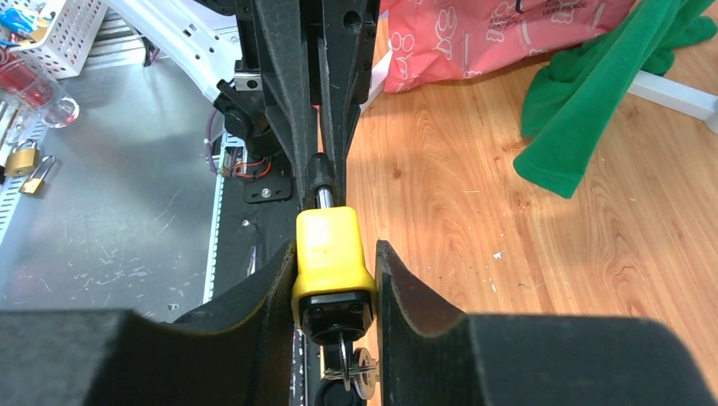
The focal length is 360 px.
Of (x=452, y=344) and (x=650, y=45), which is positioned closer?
(x=452, y=344)

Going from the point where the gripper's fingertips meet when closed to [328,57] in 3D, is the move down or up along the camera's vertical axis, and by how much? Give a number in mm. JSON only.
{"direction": "up", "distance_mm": 81}

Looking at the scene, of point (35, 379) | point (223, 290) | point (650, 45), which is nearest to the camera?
point (35, 379)

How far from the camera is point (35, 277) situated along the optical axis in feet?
1.679

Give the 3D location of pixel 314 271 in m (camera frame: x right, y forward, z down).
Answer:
(-0.013, 0.116, 0.023)

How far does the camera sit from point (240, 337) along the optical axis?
1.90 inches

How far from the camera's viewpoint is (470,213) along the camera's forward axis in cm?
47.9

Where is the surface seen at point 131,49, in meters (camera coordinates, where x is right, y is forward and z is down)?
(-0.451, 0.728, -0.306)

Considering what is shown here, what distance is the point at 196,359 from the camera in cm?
4.3

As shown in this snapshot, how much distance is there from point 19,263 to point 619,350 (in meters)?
0.716

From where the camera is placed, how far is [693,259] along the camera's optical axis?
0.419 metres

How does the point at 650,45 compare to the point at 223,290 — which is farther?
the point at 223,290

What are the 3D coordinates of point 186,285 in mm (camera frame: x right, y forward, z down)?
(-222, 477, 111)

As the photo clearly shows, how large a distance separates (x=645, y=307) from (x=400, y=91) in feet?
1.415

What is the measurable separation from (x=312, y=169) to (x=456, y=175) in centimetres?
38.7

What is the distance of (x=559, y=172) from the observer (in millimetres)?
328

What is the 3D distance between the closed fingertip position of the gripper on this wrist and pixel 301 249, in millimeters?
29

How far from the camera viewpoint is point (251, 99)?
43.9cm

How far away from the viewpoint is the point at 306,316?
0.358 ft

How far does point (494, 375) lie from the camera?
0.100 feet

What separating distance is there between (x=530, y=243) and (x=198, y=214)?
0.452 meters

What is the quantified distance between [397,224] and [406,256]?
1.82 inches

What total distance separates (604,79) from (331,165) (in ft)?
0.733

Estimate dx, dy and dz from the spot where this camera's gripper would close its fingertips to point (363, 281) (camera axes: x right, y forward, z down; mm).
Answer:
(8, -34, 6)

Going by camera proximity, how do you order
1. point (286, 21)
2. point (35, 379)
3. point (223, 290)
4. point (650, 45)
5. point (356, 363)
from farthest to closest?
point (223, 290) > point (650, 45) > point (286, 21) > point (356, 363) > point (35, 379)

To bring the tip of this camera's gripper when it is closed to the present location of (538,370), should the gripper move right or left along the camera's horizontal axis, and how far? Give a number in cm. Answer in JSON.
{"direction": "right", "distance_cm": 2.1}

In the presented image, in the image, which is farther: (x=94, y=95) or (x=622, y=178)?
(x=94, y=95)
